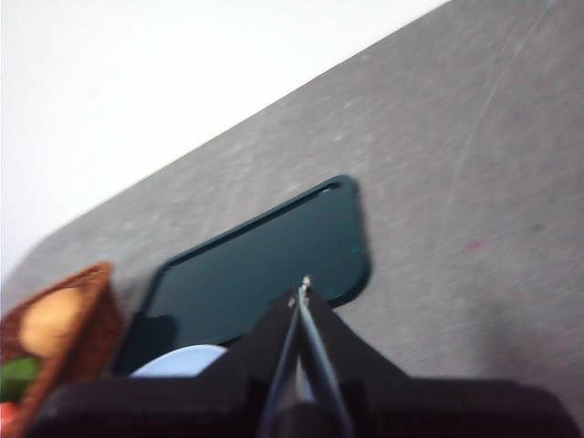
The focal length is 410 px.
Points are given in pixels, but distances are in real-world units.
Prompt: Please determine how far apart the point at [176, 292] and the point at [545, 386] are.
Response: Approximately 34.1cm

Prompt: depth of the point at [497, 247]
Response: Approximately 26.3cm

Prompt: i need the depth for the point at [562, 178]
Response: Approximately 27.5cm

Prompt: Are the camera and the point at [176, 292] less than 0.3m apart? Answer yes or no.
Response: No

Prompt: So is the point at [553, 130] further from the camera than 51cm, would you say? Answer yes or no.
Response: No

